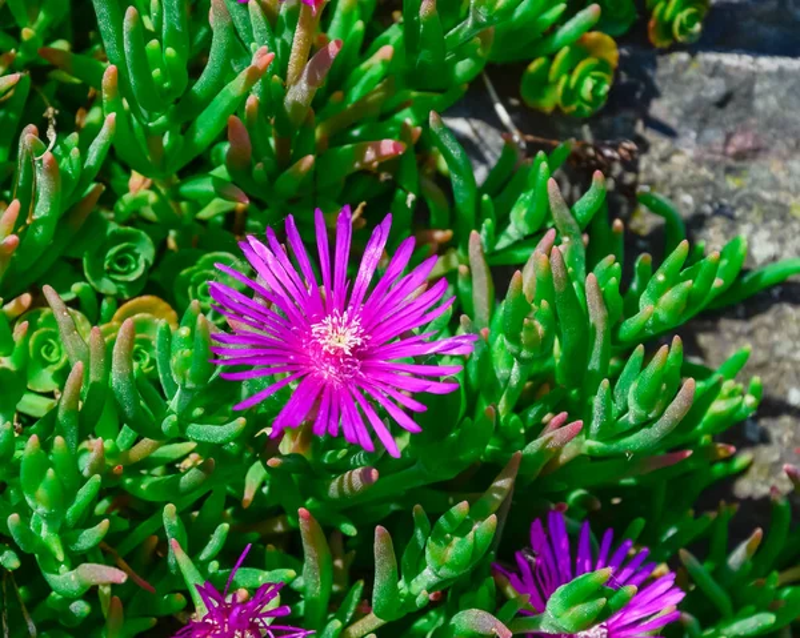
how wide would u say the pink daisy-like flower at [338, 332] is
Answer in cm.
Looks like 4.4 cm.
how long the succulent rosette at [572, 76] is? Answer in cm.
Roughly 2.2 cm.
Could you work out the distance between the pink daisy-like flower at [338, 332] and the succulent rosette at [572, 76]? Answer in cm.
Best guess: 9.1 cm.
